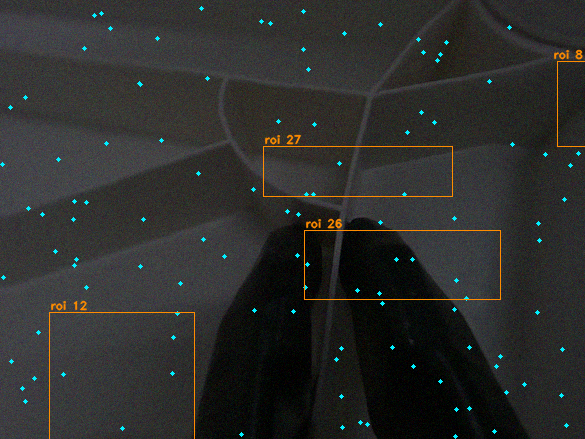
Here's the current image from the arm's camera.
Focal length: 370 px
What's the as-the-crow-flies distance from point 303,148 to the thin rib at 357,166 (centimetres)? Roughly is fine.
2 centimetres
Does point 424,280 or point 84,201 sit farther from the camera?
Point 84,201
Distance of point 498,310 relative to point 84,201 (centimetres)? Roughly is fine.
12 centimetres
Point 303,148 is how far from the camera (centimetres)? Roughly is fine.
12 centimetres
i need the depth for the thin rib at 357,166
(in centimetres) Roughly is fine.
10 centimetres
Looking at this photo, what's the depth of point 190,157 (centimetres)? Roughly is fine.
10 centimetres
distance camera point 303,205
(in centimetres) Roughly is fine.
9 centimetres
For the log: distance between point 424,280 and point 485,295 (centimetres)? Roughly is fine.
4 centimetres
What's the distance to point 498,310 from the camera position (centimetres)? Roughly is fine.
9 centimetres
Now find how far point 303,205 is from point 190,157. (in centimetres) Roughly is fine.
4 centimetres
